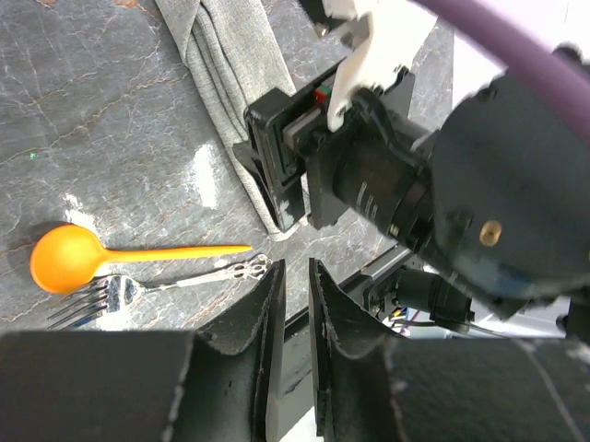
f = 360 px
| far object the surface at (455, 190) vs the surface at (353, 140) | the surface at (353, 140) |
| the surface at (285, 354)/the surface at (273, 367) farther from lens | the surface at (285, 354) |
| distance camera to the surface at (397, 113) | 177mm |
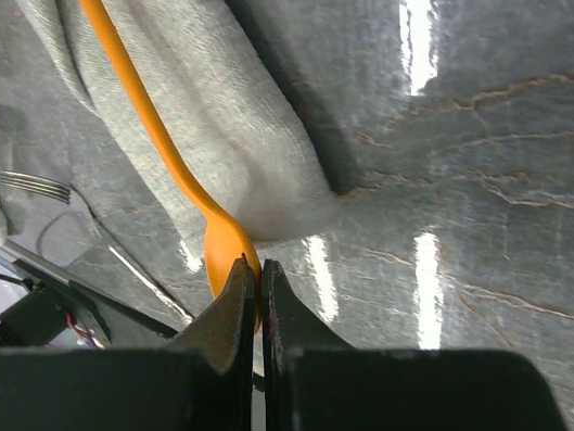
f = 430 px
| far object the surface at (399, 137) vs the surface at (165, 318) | the surface at (165, 318) |
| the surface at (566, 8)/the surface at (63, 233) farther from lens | the surface at (63, 233) |
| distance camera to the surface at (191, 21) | 124mm |
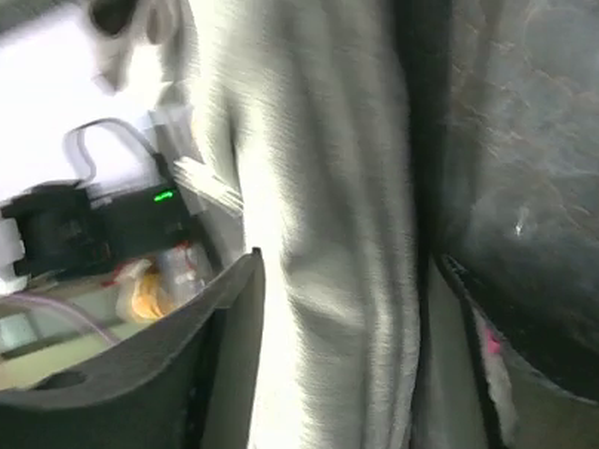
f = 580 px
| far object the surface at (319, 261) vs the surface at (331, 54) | the surface at (319, 261) |
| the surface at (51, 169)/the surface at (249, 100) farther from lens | the surface at (51, 169) |
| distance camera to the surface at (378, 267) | 146mm |
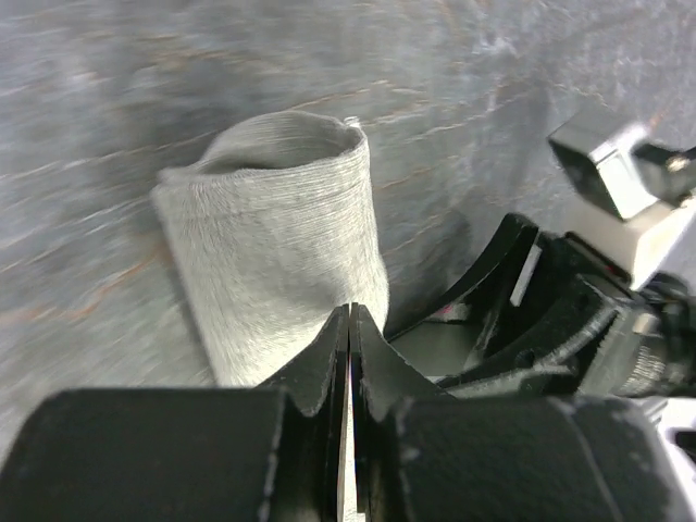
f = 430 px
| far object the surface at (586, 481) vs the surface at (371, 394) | the surface at (371, 394) |
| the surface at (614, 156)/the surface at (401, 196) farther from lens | the surface at (401, 196) |
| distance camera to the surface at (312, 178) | 133mm |
